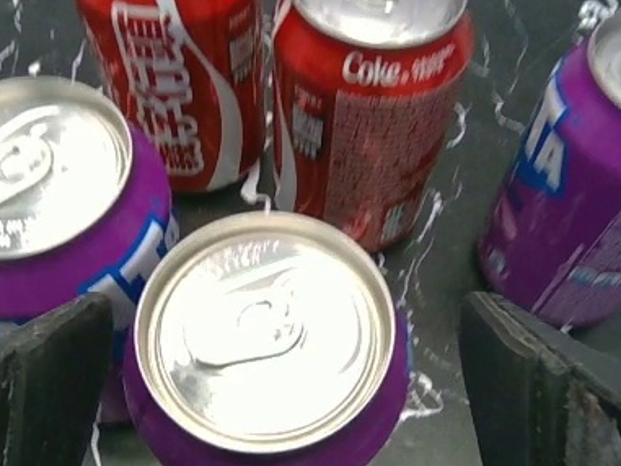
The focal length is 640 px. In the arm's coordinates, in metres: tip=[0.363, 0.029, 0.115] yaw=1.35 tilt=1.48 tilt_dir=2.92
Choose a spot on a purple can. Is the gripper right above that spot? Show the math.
Purple can: pixel (269, 357)
Where the gripper would land: (287, 304)
Gap right in the picture ≈ -0.004 m
Gap up in the picture ≈ -0.018 m
Picture right, in the arm's axes = (cos(yaw), sin(yaw)) = (cos(1.35), sin(1.35)) = (0.219, 0.976)
Picture up, in the arm's axes = (-sin(yaw), cos(yaw)) = (-0.976, 0.219)
Move = gap right × picture right + gap up × picture up = -0.004 × (0.219, 0.976) + (-0.018) × (-0.976, 0.219) = (0.017, -0.008) m
New position = tip + move = (0.363, 0.029) + (0.017, -0.008) = (0.380, 0.021) m
Distance to move = √(0.017² + (-0.008)²) = 0.019 m
Lined up (within 0.02 m)? 0.019 < 0.02, so yes
